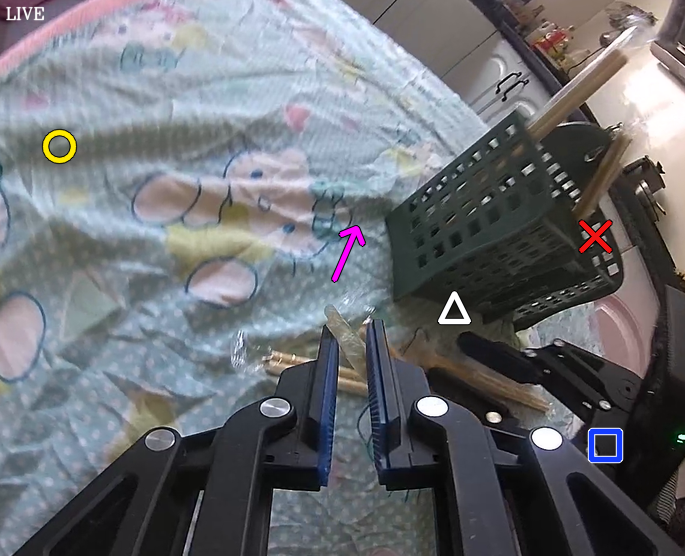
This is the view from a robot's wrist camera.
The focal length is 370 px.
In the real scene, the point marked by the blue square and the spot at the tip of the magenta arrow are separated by 19.9 cm, point to point.
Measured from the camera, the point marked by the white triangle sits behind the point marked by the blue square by 12.9 cm.
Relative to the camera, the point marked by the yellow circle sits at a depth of 12.7 cm.
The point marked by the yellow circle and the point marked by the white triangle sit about 27.0 cm from each other.
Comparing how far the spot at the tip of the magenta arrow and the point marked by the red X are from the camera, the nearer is the spot at the tip of the magenta arrow.
